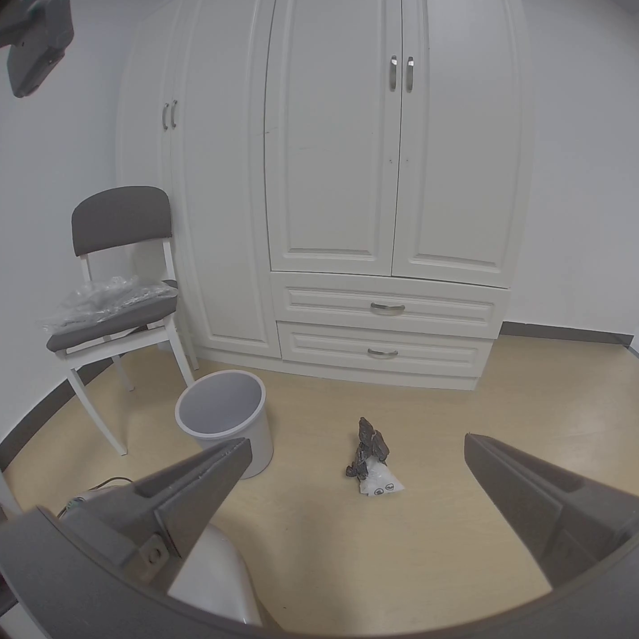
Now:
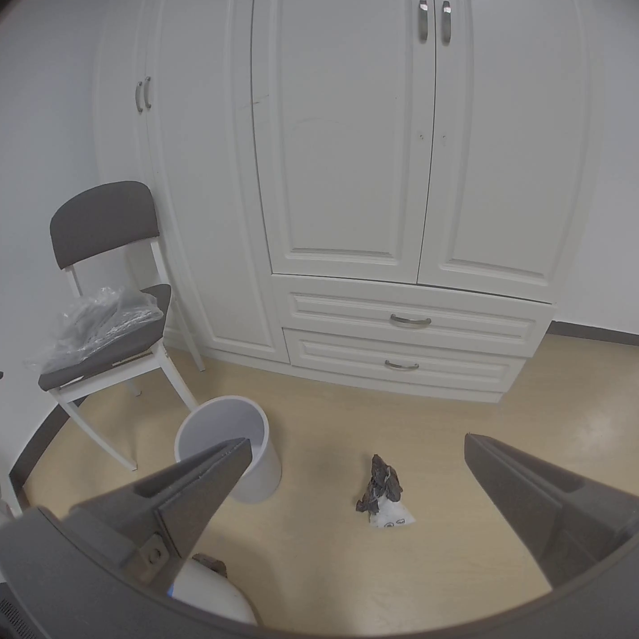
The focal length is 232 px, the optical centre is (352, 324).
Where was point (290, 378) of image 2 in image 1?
[281, 374]
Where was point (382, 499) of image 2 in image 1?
[370, 461]
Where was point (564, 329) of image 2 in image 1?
[532, 330]
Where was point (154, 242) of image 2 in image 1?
[166, 242]
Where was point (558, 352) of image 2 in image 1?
[529, 350]
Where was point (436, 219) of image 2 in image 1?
[404, 222]
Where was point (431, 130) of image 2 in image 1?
[398, 155]
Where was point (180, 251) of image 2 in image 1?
[188, 252]
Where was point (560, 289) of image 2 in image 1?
[512, 275]
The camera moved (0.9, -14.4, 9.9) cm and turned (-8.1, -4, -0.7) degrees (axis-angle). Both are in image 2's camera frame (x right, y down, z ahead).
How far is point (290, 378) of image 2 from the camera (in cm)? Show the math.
Match in image 1: (281, 374)
Lens distortion: small
With the camera's turn undone = (281, 374) rotated by (8.1, 4, 0.7) degrees = (299, 339)
Shift in y = 339 - 378 = -39 px
Pixels from centre = 339 - 324 = 15 px
Depth = (focal length * move down - pixels from centre * move ahead) / shift = (232 * (-14.4) - 15 * 9.9) / (-39) = (-3340.8 - 148.5) / (-39) = -3489.3 / (-39) = 89.5 cm
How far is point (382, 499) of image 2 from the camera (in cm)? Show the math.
Match in image 1: (370, 461)
Lens distortion: too large to triangulate
Estimated depth ~ 46.6 cm
